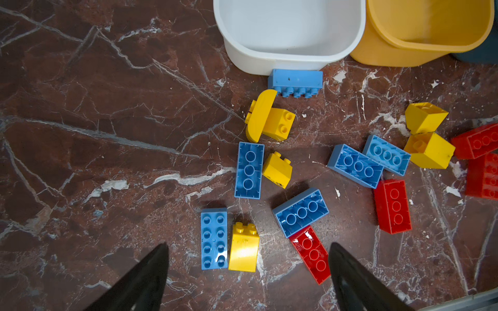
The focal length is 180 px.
- Would a rule saying the gripper must be to the left of the red lego at (305, 240), in the camera's view, be satisfied?
- yes
- If this photo were rotated 180 degrees, which would then sit nearer the top edge, the red lego at (305, 240) or the blue lego at (298, 82)?
- the red lego
- Would turning the camera to the left make the yellow tub at (414, 30) drift toward the edge of the frame?
- yes
- Which vertical rule-of-thirds line is the yellow tub at (414, 30) farther from: left or right?
- left
- If you spun the picture half a turn, which of the blue lego at (298, 82) or the red lego at (305, 240) would sit lower in the frame?
- the blue lego
